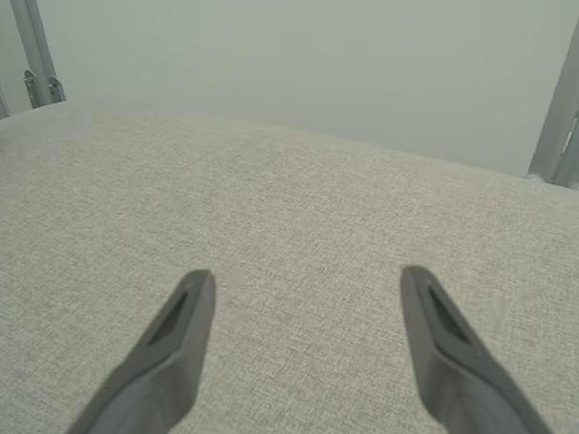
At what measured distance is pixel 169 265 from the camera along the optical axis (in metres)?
0.276

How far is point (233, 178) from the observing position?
0.369 m

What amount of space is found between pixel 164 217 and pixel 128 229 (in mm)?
25

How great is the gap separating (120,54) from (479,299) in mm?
880

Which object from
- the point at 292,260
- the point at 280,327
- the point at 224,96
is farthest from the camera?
the point at 224,96

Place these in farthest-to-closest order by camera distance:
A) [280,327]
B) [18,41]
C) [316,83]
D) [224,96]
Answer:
[18,41] → [224,96] → [316,83] → [280,327]

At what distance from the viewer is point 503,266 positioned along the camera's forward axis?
27.7cm

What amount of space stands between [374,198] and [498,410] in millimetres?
278

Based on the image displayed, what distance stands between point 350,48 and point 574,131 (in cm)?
33.1

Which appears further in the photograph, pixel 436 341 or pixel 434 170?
pixel 434 170

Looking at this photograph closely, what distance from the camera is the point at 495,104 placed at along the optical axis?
2.148 feet

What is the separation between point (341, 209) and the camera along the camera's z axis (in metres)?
0.329

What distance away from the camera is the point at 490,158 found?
2.267ft

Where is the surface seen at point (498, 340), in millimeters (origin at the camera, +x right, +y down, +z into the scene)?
(103, 61, 227)

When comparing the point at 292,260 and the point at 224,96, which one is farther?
the point at 224,96

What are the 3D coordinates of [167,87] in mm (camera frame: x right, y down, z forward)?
(-233, -247, 911)

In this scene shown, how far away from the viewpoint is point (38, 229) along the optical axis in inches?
12.24

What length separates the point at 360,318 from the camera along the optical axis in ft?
0.787

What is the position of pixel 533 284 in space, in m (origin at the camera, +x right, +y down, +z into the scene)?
(0.138, 0.038, 0.262)

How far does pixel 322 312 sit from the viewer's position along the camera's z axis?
24.4 cm

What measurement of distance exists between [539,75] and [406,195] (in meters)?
0.390

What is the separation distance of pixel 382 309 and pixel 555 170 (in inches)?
21.34

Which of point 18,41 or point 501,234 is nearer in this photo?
point 501,234
